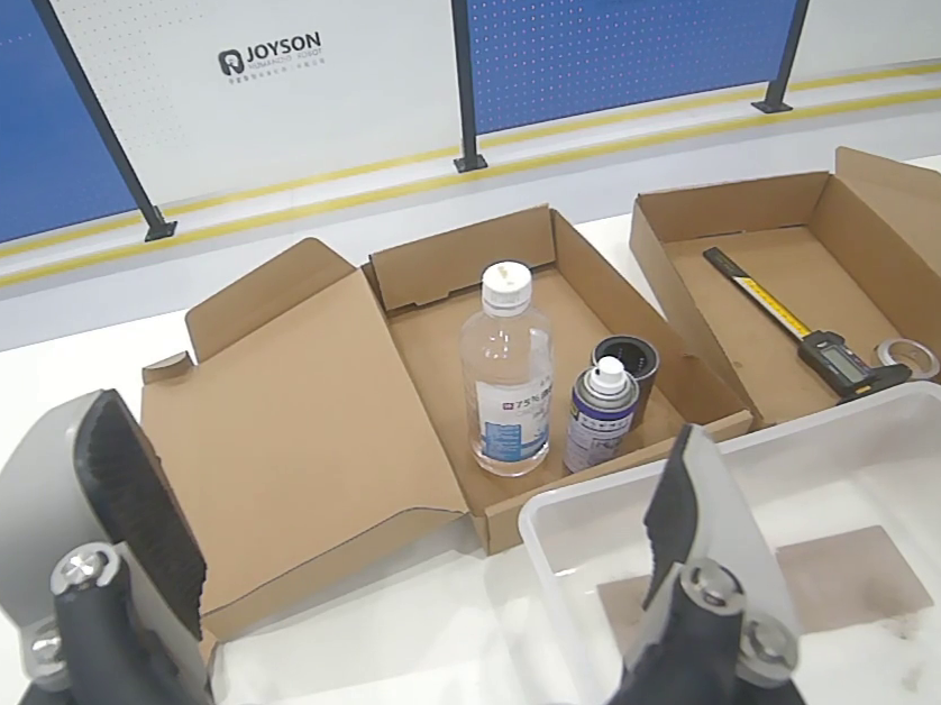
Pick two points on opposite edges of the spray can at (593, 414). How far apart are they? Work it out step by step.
True size ≈ 4.3 cm
Opposite edges: (571, 411), (633, 420)
Apparent size = √((633 − 571)² + (420 − 411)²) = 63 px
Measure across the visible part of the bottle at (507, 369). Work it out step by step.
True size ≈ 6.0 cm
Opposite edges: (464, 373), (552, 365)
Apparent size = √((552 − 464)² + (373 − 365)²) = 88 px
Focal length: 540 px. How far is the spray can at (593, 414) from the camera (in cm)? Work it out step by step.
Distance from the camera = focal length × true size ÷ apparent size = 540 × 4.3 ÷ 63 = 36.9 cm
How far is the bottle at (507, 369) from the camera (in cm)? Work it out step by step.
Distance from the camera = focal length × true size ÷ apparent size = 540 × 6.0 ÷ 88 = 36.8 cm
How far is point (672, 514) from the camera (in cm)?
10.6
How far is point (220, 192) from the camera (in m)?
2.455
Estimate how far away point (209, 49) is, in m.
2.029
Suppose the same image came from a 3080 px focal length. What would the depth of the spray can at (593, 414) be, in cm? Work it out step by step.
Distance from the camera = focal length × true size ÷ apparent size = 3080 × 4.3 ÷ 63 = 210.2 cm
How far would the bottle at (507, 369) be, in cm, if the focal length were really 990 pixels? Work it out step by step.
Distance from the camera = focal length × true size ÷ apparent size = 990 × 6.0 ÷ 88 = 67.5 cm
